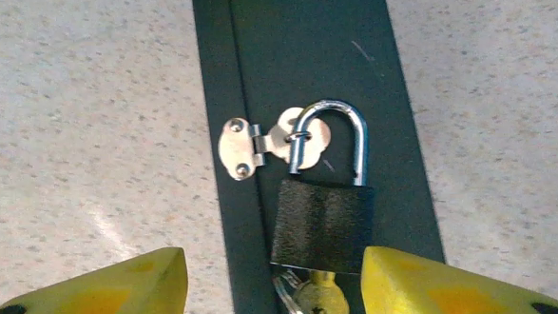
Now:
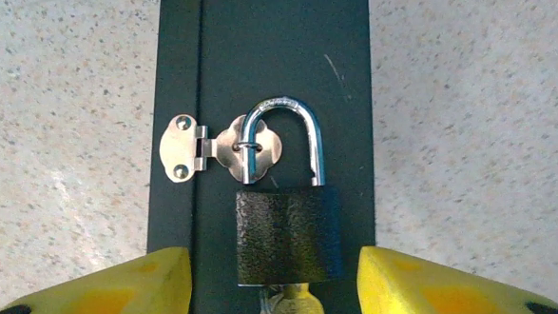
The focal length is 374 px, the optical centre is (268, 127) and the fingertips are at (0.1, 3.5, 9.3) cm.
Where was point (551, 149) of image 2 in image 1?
out of view
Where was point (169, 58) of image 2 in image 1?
[212, 70]
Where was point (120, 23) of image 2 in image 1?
[143, 51]
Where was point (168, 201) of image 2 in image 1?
[235, 198]
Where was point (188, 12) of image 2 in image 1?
[221, 26]
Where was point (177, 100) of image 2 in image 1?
[226, 106]
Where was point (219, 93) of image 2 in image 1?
[263, 94]
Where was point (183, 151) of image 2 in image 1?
[241, 151]
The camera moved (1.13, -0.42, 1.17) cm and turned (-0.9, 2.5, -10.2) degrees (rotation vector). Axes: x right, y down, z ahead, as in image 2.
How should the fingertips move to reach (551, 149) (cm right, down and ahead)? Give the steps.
Same point in image 1: out of view, so can't triangulate
Depth by eye ≈ 24.6 cm
Right of the camera ≈ 18.9 cm
Down from the camera ≈ 1.5 cm
Offset = (right, down, depth) − fingertips = (18.9, 1.5, 24.6) − (0.1, 3.5, 9.3) = (18.8, -2.0, 15.3) cm
Between the fingers? no
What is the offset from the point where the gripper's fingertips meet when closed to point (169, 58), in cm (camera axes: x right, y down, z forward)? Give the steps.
Same point in image 1: (212, 70)
Lens distortion: small
Without the rotation = (212, 70) rotated by (0.9, -2.5, 10.2) degrees = (207, 53)
Parallax in x = 207 − 169 = 38 px
Pixels from centre = 207 − 268 = -61 px
Depth = (focal length × move right − pixels from centre × move ahead) / parallax = (374 × 1.13 − (-61) × 1.17) / 38 = (422.62 − (-71.37)) / 38 = 493.99 / 38 = 13.0 cm
Right of the camera = (x − centre x) × depth / focal length = (169 − 268) × 13.0 / 374 = -3.4 cm
Down from the camera = (y − centre y) × depth / focal length = (58 − 127) × 13.0 / 374 = -2.4 cm
Offset = (right, down, depth) − fingertips = (-3.4, -2.4, 13.0) − (0.1, 3.5, 9.3) = (-3.5, -5.9, 3.7) cm
Between the fingers? no
